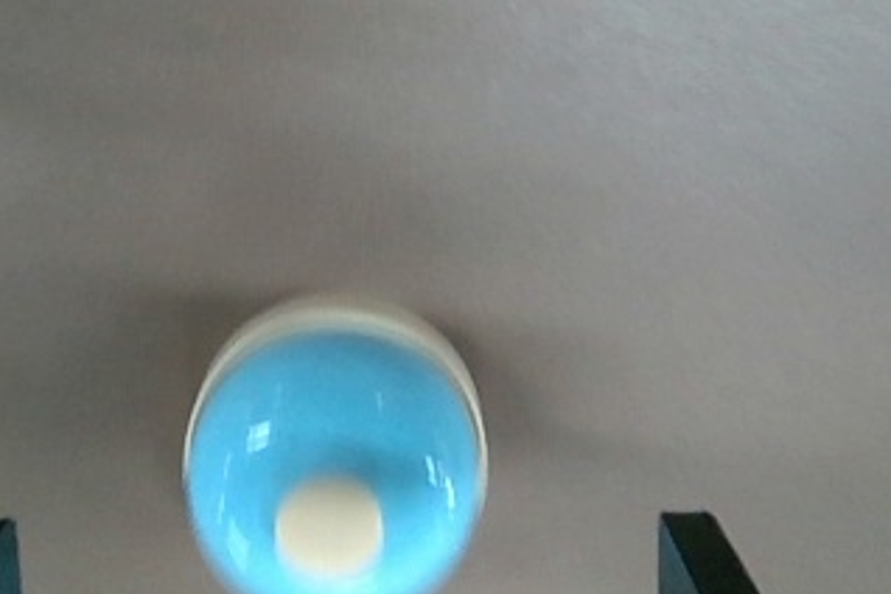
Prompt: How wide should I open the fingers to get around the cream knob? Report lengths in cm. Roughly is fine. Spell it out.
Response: Two centimetres

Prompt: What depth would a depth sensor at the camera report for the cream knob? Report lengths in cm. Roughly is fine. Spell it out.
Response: Nineteen centimetres

